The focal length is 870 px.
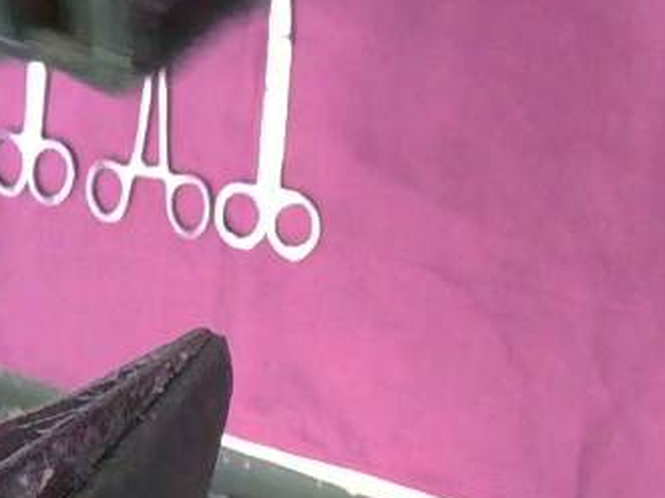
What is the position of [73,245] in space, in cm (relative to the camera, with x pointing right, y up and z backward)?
(-12.5, 0.2, -46.5)

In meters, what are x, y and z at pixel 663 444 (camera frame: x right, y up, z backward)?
(0.134, -0.080, -0.335)

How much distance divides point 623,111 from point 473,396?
137mm

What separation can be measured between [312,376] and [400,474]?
2.36 inches

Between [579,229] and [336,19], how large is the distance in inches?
5.48

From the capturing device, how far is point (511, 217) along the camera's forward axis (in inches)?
13.92

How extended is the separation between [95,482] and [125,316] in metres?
0.357

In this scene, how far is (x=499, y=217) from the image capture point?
1.169ft

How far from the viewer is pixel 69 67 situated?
0.812 ft

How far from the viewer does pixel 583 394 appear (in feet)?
1.144

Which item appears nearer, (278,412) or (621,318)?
(621,318)

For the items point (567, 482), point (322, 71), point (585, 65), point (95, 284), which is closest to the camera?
point (585, 65)

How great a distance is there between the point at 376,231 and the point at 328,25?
9.2 centimetres

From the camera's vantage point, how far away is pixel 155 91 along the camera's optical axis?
0.430m

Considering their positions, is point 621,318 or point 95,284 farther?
point 95,284

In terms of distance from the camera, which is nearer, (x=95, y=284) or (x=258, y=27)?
(x=258, y=27)

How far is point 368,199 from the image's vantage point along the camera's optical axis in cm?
38.4

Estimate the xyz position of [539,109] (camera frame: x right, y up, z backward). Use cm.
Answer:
(8.4, 5.6, -34.2)

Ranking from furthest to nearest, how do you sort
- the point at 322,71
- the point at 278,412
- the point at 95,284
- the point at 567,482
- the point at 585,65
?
the point at 95,284 → the point at 278,412 → the point at 322,71 → the point at 567,482 → the point at 585,65

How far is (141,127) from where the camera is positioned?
0.434 metres

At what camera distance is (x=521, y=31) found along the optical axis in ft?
1.120

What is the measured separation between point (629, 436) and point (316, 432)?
0.475 ft

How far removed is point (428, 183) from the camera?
1.212 ft
